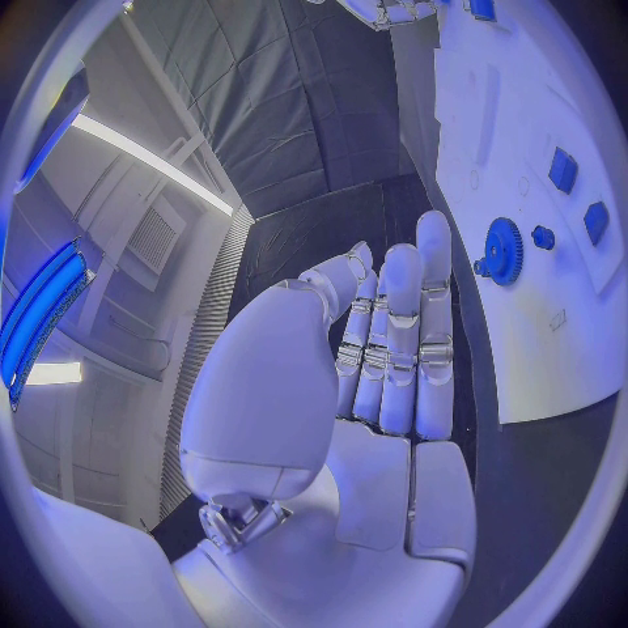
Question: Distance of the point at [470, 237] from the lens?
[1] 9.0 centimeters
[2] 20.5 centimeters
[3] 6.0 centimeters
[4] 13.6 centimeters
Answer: [2]

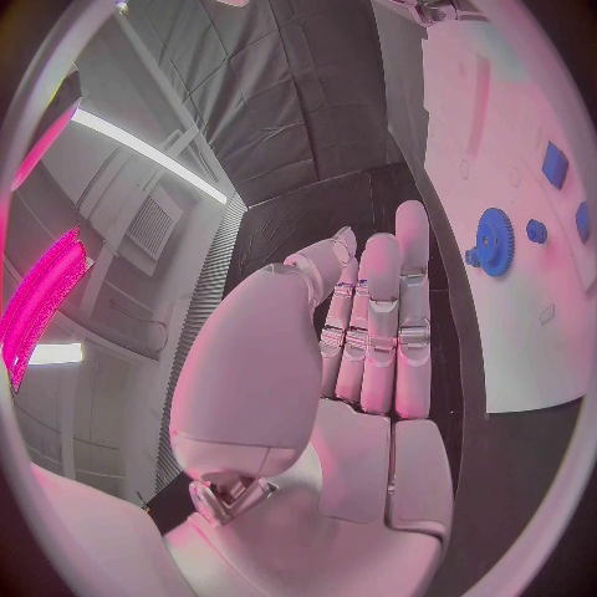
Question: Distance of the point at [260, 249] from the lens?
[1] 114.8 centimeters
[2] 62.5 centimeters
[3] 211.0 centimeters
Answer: [1]

